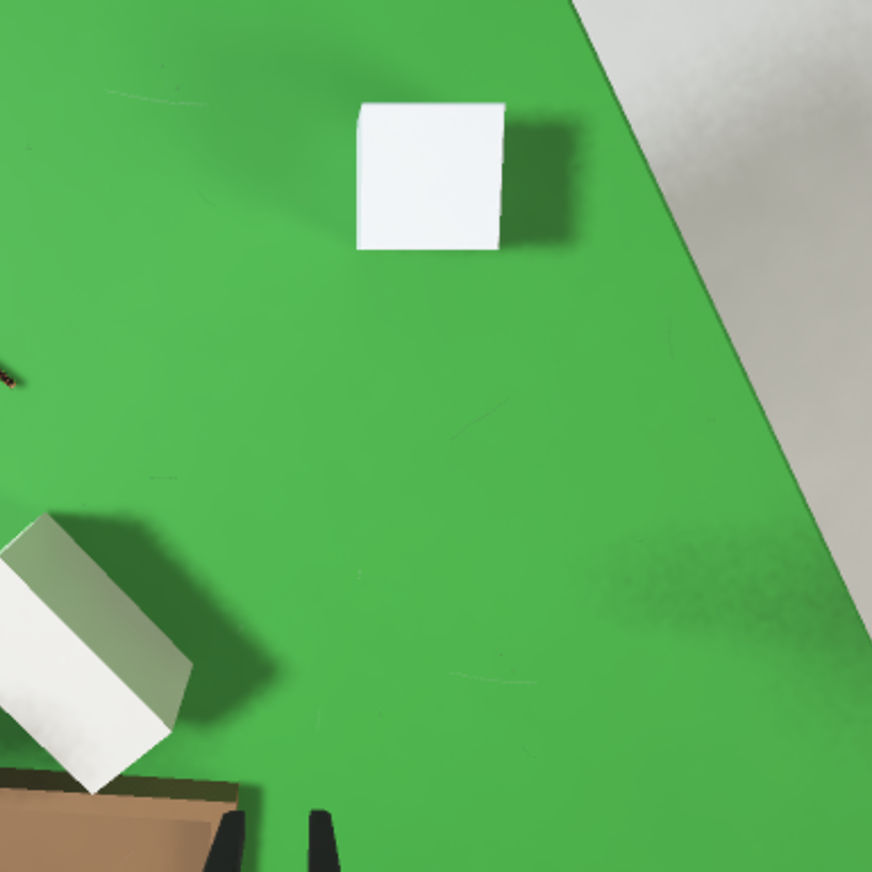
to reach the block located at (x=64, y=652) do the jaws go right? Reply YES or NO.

NO

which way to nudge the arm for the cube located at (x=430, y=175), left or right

Should be right.

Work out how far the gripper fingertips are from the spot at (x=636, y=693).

That's about 0.180 m.

